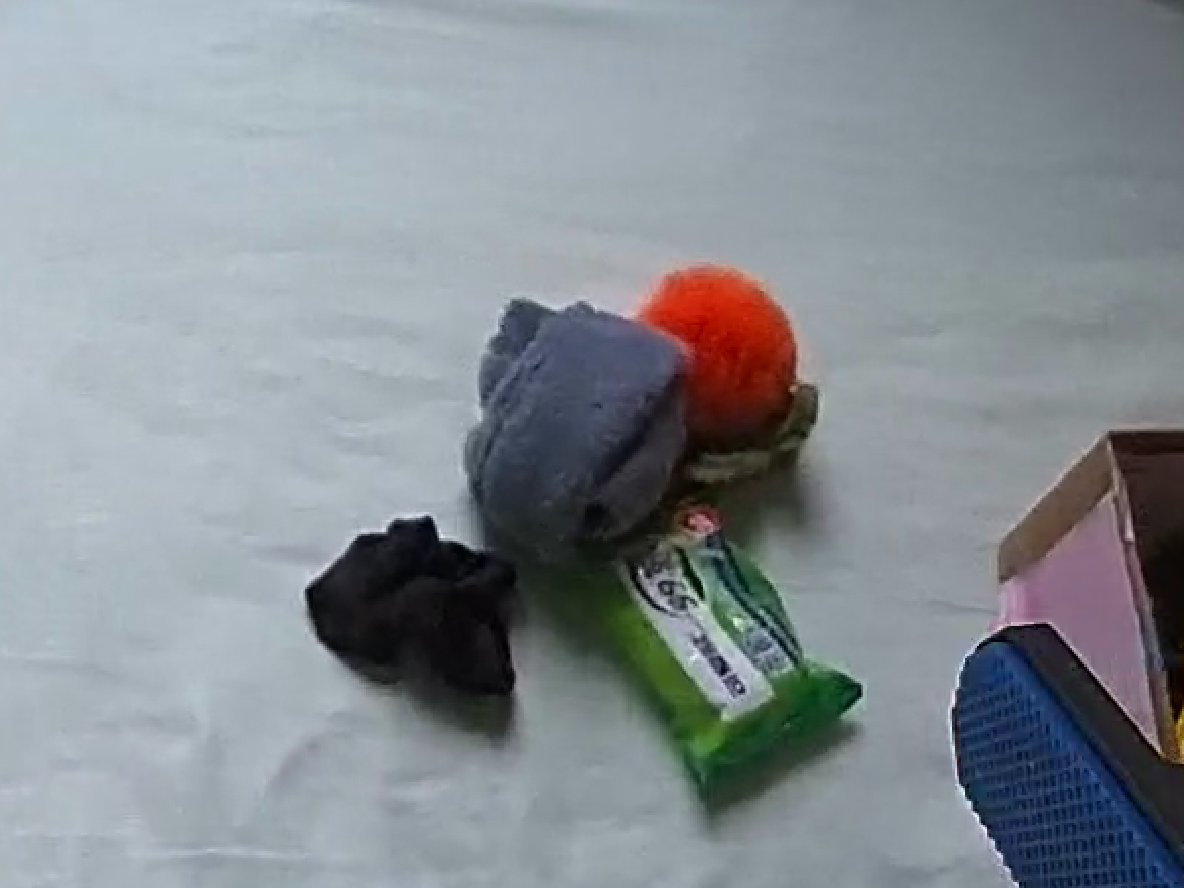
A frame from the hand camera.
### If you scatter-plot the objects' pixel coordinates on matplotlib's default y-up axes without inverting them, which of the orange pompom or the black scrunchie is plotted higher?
the black scrunchie

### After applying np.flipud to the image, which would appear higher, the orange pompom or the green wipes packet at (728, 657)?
the green wipes packet

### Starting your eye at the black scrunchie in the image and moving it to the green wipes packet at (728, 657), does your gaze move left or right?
right

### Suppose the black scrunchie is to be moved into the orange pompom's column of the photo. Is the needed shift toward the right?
yes

